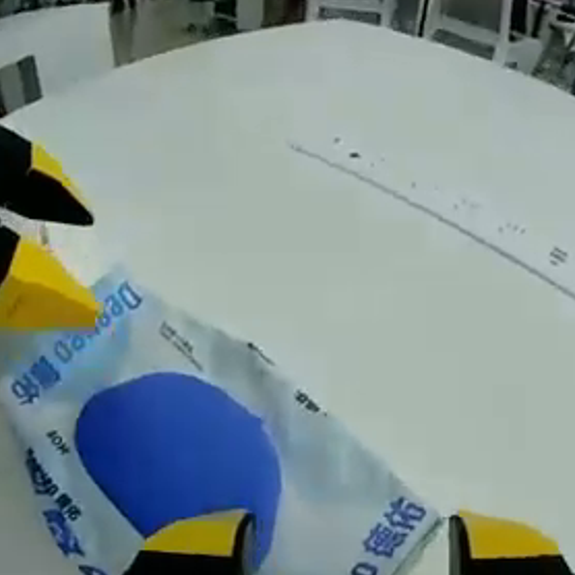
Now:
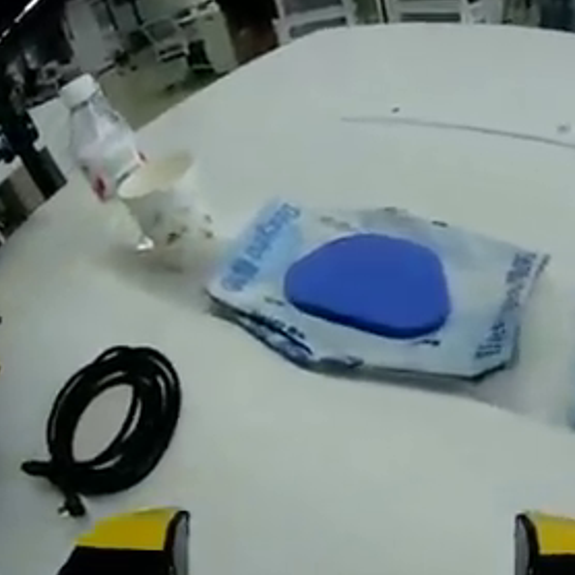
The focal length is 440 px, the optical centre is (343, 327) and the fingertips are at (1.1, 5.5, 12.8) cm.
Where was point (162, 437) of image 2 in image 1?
out of view
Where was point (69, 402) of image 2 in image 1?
out of view
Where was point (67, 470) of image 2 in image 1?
out of view
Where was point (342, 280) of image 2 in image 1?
[149, 444]
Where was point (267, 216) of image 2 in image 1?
[104, 293]
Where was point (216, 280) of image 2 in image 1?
[9, 376]
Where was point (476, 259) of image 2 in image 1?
[336, 486]
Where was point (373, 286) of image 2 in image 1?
[182, 471]
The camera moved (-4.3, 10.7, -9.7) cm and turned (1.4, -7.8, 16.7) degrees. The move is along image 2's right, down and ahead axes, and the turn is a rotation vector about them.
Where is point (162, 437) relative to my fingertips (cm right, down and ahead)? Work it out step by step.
Match in image 1: out of view, so can't triangulate
Estimated depth ~ 23.2 cm
Right of the camera ~ -10.5 cm
Down from the camera ~ 6.3 cm
Offset = (right, down, depth) - fingertips = (-10.5, 6.3, 23.2) - (1.1, 5.5, 12.8) = (-11.6, 0.8, 10.4) cm
Between the fingers? no
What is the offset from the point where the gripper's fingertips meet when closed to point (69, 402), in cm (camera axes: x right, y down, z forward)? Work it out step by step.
Match in image 1: out of view, so can't triangulate
Estimated depth ~ 26.3 cm
Right of the camera ~ -19.4 cm
Down from the camera ~ 5.3 cm
Offset = (right, down, depth) - fingertips = (-19.4, 5.3, 26.3) - (1.1, 5.5, 12.8) = (-20.5, -0.2, 13.5) cm
Between the fingers? no
